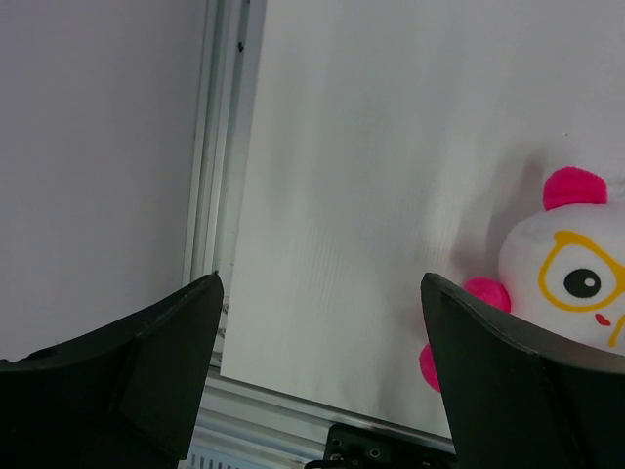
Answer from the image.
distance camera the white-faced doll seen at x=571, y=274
Approx. 24.8 cm.
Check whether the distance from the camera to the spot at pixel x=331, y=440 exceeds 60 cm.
No.
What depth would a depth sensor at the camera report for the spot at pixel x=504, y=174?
Approx. 32.1 cm.
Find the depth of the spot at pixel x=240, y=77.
Approx. 36.6 cm.
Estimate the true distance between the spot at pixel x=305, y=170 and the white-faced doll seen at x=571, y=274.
Approx. 22.5 cm.
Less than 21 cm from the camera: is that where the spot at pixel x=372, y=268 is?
No.
